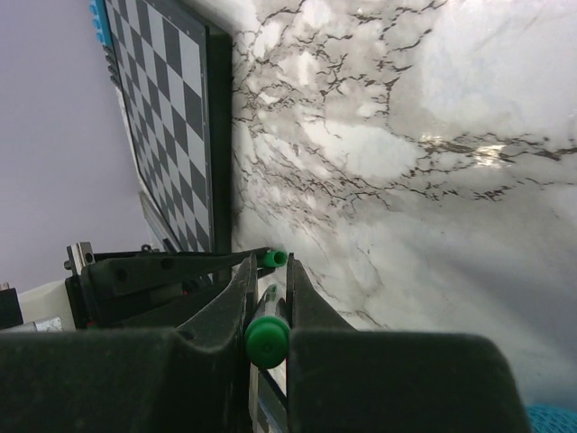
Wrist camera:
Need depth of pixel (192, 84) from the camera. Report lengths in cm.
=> ~25.8 cm
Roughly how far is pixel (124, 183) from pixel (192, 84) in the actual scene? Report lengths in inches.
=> ~24.3 in
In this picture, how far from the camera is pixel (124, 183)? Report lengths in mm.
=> ~796 mm
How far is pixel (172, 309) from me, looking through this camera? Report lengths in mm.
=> ~221 mm
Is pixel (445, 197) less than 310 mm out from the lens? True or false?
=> true
